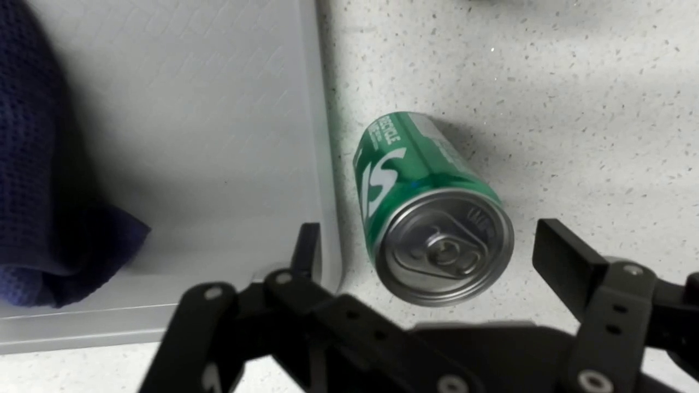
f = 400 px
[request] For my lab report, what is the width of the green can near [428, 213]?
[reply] 4.9 cm
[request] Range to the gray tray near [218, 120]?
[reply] 22.8 cm
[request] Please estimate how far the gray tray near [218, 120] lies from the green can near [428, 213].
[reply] 14.3 cm
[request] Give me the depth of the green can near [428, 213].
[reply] 14.4 cm
